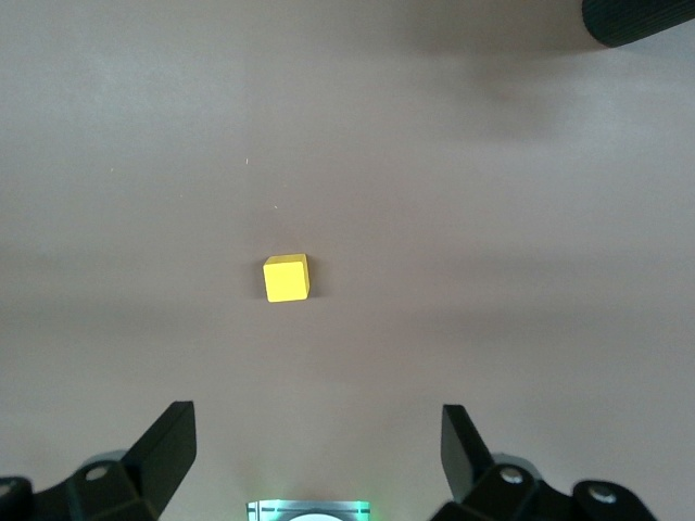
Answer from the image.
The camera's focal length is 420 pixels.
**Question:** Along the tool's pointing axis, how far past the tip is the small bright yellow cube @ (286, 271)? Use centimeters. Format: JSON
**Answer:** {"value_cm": 35.8}

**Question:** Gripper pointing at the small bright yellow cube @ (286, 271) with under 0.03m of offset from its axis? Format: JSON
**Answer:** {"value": false}

